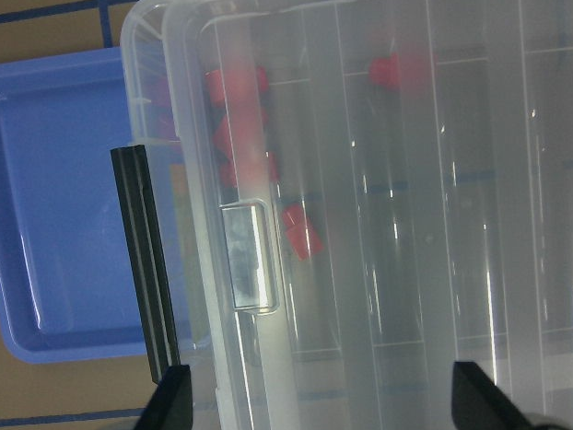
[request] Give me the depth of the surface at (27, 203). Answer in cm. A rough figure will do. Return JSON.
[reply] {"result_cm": 49}
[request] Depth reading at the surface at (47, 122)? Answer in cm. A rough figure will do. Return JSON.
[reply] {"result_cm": 48}
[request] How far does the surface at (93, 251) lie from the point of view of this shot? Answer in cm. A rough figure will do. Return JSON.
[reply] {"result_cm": 49}
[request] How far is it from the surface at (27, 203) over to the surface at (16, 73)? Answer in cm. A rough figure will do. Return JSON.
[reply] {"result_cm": 14}
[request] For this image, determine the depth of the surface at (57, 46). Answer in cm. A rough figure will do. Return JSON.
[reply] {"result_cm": 47}
